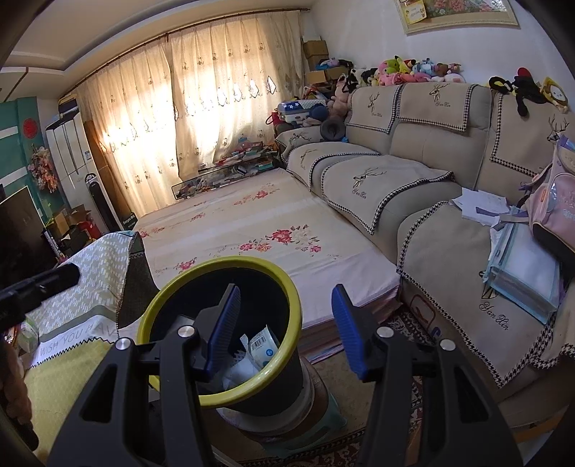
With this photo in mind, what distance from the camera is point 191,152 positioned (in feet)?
8.094

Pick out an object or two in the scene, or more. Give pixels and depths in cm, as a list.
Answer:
- bin (223, 260): 34.0 cm
- barcoded packet (262, 347): 33.2 cm

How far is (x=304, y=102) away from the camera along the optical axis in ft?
6.399

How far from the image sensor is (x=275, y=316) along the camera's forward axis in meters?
0.328

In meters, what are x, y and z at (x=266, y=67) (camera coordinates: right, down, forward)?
(-0.233, -2.061, 2.138)

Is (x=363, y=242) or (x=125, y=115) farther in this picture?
(x=125, y=115)

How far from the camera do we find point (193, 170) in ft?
8.379

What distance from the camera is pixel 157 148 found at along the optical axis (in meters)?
2.257

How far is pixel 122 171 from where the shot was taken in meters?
2.195

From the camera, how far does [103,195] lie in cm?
178.0

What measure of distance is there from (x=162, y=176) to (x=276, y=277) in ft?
9.078

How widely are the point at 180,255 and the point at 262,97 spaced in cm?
213.3

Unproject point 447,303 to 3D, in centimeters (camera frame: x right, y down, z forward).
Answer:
(48.6, 20.5, 50.6)

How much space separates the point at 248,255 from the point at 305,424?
2.990 ft

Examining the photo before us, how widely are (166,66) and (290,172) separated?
2081 millimetres

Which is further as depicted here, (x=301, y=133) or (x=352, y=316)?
(x=301, y=133)

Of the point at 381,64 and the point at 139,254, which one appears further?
the point at 381,64

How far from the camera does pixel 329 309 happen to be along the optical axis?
764 mm
